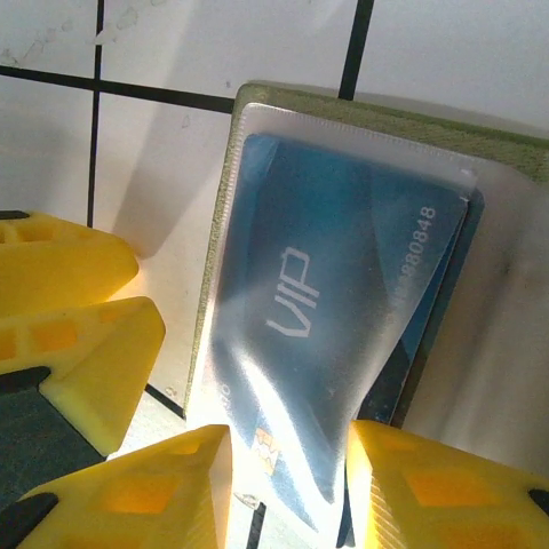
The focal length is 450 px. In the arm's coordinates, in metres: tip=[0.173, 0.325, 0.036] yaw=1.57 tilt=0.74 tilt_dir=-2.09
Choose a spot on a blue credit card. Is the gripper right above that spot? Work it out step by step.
Blue credit card: at (337, 243)
Going straight down, the gripper lands at: (322, 423)
Gap right in the image: about 0.005 m
Gap up in the image: about 0.042 m
Image right, in the arm's axes = (cos(yaw), sin(yaw)) = (cos(1.57), sin(1.57)) = (0.001, 1.000)
Image up, in the arm's axes = (-sin(yaw), cos(yaw)) = (-1.000, 0.001)
Move = gap right * image right + gap up * image up = 0.005 * (0.001, 1.000) + 0.042 * (-1.000, 0.001) = (-0.042, 0.005) m
Goal = tip + move = (0.173, 0.325) + (-0.042, 0.005) = (0.131, 0.330) m
Distance to move = sqrt((-0.042)^2 + 0.005^2) = 0.042 m
Lined up (within 0.02 m)? 0.042 >= 0.02, so no
